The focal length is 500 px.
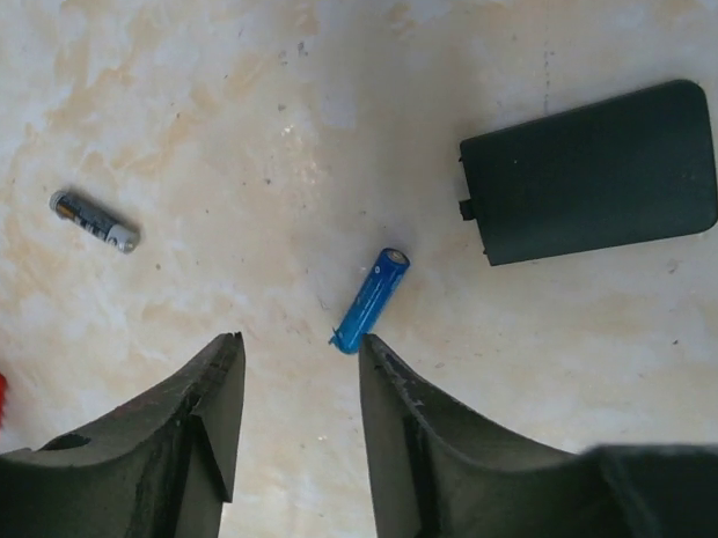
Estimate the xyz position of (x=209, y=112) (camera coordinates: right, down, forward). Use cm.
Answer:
(-5.3, -5.5, 17.2)

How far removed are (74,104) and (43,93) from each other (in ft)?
0.056

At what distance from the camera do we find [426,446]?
7.1 cm

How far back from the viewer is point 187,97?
0.172 m

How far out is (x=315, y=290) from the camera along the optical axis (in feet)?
0.612

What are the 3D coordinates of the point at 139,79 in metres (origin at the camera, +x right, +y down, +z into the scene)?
(-0.080, -0.069, 0.175)

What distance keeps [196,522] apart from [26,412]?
0.970 feet

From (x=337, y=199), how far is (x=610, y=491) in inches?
5.61

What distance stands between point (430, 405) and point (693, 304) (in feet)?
0.318

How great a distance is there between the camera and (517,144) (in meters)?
0.139

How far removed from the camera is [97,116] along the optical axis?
0.189 metres

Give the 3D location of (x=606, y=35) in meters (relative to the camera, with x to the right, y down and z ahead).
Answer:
(0.060, -0.057, 0.127)

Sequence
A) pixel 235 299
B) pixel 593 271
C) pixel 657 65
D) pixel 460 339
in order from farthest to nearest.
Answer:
pixel 235 299, pixel 460 339, pixel 593 271, pixel 657 65

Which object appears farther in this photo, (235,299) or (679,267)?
(235,299)

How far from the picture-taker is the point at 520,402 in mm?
176

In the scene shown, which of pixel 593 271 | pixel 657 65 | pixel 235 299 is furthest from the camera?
pixel 235 299

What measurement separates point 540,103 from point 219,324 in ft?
0.482

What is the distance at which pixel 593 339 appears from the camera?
0.522 feet

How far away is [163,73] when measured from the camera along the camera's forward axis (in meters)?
0.171

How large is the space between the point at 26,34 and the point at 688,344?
253 millimetres

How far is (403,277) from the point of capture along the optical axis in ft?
0.565

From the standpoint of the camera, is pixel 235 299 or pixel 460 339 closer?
pixel 460 339

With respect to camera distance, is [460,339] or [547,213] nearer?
[547,213]
